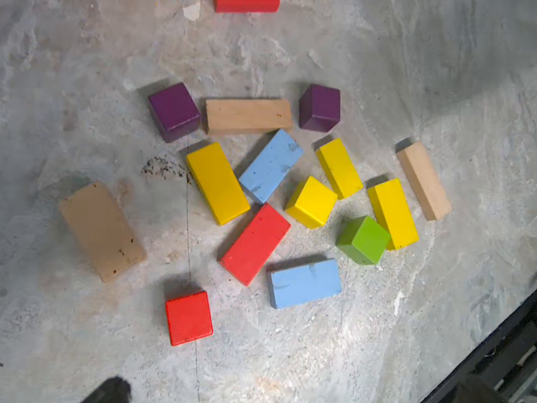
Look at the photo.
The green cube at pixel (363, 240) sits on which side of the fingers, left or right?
Right
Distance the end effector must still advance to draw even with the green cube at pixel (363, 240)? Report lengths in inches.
7.1 in
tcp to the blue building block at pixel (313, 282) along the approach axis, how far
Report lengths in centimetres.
16.3 cm
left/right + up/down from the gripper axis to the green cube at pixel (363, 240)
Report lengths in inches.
Right by 2.4 in and down by 2.9 in
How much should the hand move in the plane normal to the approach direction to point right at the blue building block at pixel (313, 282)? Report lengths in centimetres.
Right by 1.8 cm and down by 10.2 cm
